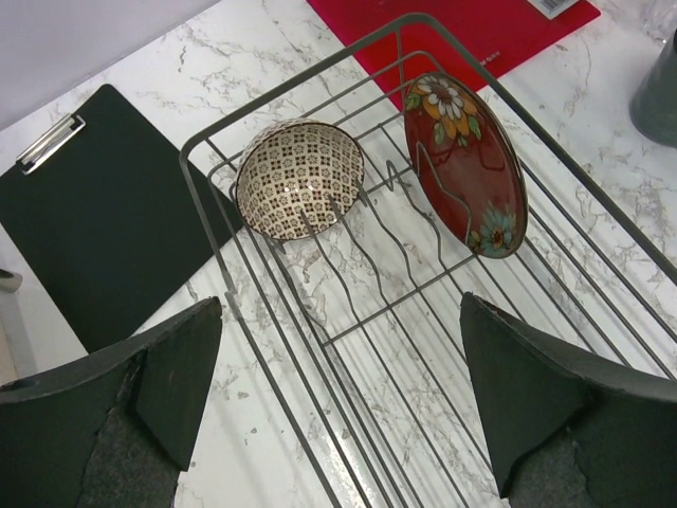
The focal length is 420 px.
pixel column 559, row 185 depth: 40 cm.
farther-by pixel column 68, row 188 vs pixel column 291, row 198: 10 cm.
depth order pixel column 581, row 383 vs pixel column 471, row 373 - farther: Pixel column 471, row 373.
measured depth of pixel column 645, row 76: 38 cm.
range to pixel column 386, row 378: 37 cm.
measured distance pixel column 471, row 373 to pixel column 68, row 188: 55 cm.
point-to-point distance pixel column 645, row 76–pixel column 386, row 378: 37 cm.
